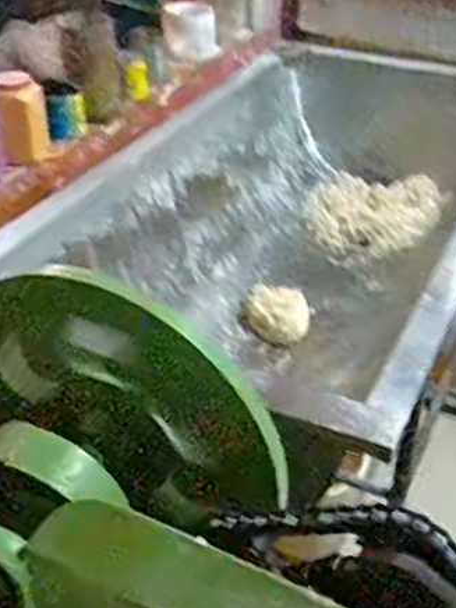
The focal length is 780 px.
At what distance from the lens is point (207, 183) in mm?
1767

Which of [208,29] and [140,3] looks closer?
[208,29]

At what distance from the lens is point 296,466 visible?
92.2cm

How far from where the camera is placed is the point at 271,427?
0.861m

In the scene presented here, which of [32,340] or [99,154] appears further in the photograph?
[99,154]

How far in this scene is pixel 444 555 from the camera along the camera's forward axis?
0.642m

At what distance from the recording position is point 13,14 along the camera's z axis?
2.074m

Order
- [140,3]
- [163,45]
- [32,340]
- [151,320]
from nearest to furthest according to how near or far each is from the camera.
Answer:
[151,320]
[32,340]
[163,45]
[140,3]

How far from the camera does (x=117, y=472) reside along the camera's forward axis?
953 mm

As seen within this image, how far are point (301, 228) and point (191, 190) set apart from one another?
37.9cm

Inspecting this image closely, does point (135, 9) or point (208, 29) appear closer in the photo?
point (208, 29)

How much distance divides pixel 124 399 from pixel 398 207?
127.9 cm

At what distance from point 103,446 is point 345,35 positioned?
145.7cm

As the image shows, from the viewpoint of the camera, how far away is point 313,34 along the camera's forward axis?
6.828 feet

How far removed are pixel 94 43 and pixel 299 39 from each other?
78.7 cm

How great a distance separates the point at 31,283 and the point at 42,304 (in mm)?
31

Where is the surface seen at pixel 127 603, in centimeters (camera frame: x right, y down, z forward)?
(-7.8, 23.5, 61.5)

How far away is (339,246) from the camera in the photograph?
195.9 cm

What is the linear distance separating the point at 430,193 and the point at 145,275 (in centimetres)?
90.6

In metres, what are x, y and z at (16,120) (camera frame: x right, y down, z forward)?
(-0.348, -0.302, 1.311)

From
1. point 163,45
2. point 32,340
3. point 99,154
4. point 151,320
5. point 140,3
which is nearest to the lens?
point 151,320

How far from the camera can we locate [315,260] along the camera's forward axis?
75.85 inches

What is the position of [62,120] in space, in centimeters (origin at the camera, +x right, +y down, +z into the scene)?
(-29.9, -33.1, 143.3)
